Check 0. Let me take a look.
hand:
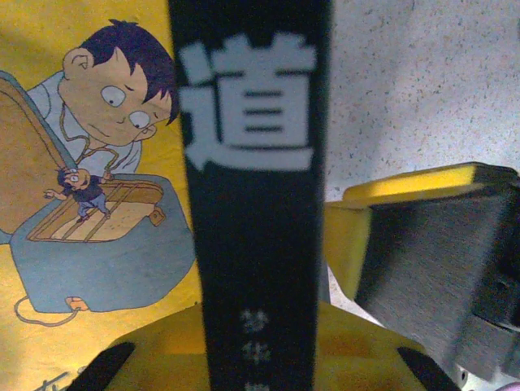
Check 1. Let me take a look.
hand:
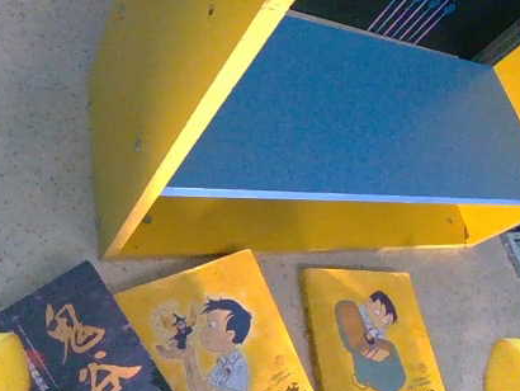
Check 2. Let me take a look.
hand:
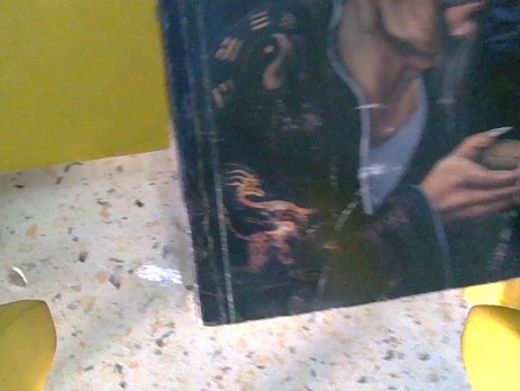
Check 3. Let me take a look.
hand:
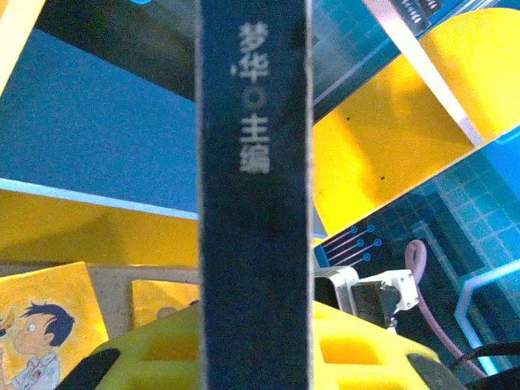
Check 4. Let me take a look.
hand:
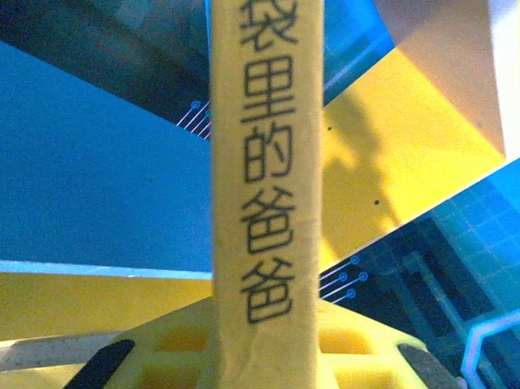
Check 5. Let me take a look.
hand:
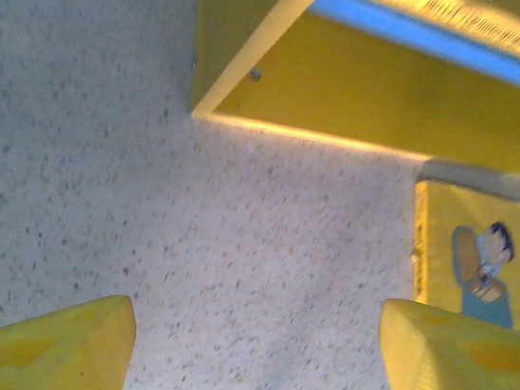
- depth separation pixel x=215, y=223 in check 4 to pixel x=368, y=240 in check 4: 33 cm
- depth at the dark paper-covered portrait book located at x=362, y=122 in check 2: 11 cm
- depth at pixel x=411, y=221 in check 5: 33 cm
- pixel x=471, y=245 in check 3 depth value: 67 cm
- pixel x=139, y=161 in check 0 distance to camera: 12 cm
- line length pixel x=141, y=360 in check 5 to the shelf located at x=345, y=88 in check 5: 25 cm
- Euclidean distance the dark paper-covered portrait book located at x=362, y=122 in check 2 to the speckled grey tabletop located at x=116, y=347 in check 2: 9 cm
